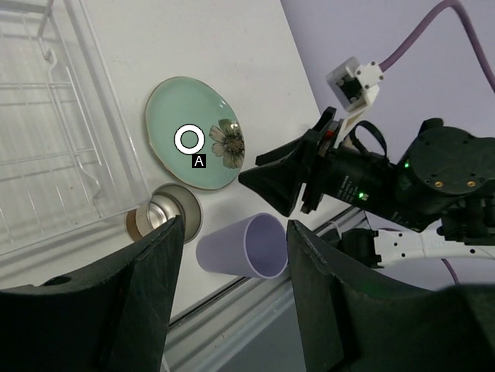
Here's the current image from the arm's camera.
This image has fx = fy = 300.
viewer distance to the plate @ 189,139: 51cm.
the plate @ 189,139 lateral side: Left.
